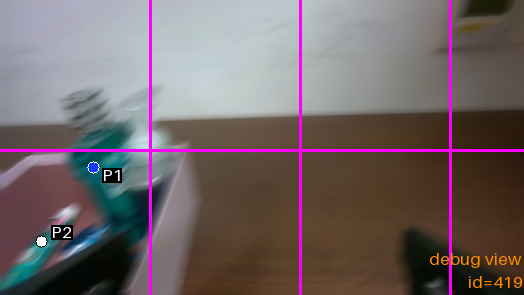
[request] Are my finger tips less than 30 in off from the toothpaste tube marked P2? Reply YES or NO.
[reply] YES
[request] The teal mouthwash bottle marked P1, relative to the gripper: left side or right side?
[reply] left
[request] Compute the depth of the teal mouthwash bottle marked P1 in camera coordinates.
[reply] about 9.7 in
